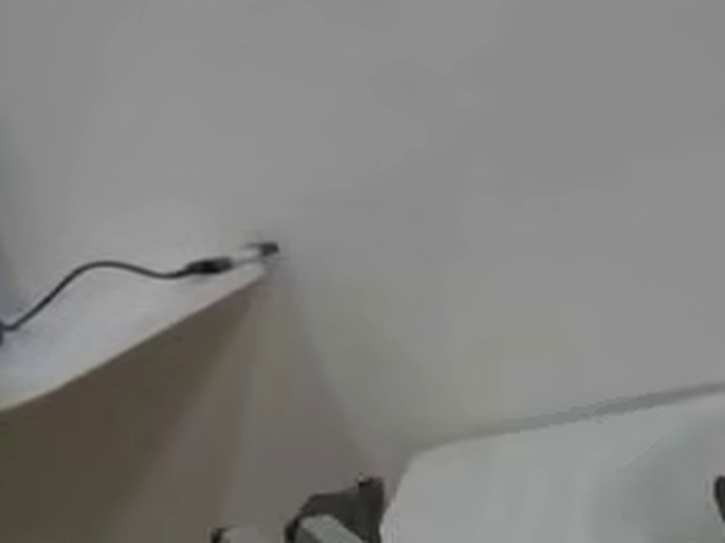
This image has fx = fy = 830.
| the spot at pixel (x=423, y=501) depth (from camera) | 663 mm |
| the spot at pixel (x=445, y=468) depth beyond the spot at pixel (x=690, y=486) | 163 mm |
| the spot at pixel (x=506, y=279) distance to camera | 740 mm |
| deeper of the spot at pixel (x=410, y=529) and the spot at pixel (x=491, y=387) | the spot at pixel (x=491, y=387) |
